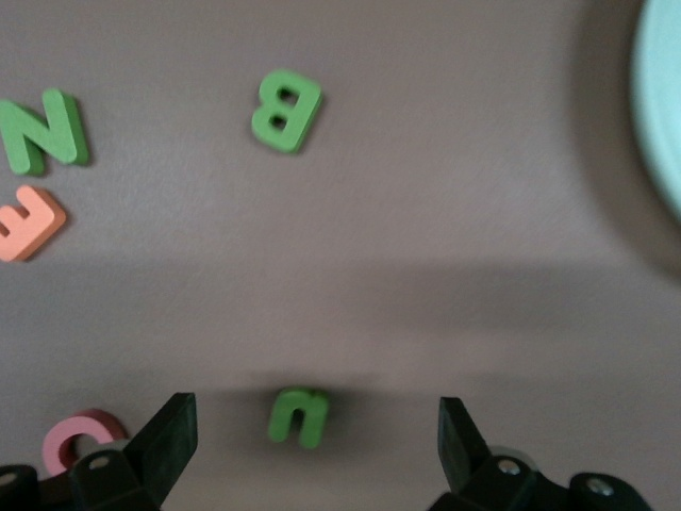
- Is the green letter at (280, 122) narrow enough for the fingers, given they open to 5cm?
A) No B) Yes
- B)
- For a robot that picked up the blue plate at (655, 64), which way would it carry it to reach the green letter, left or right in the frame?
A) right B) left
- B)
